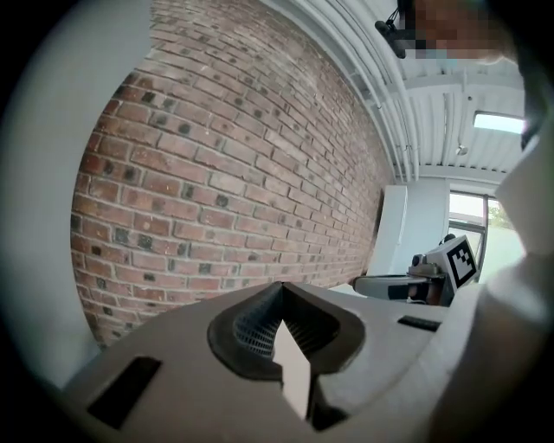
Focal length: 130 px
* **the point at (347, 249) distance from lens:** 100.6 centimetres
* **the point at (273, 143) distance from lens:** 47.2 centimetres
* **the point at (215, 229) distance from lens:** 40.4 centimetres
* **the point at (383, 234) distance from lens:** 131.6 centimetres
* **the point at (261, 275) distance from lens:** 54.0 centimetres
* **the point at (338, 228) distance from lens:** 85.0 centimetres
